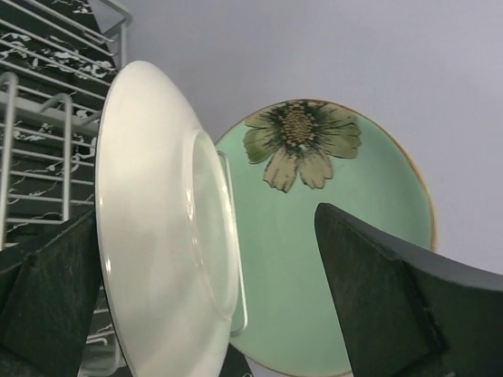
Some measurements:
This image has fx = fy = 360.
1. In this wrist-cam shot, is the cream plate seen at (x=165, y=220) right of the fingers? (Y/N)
N
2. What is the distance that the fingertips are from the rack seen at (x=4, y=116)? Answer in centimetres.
35.0 centimetres.
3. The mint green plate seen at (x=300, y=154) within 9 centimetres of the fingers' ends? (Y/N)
N
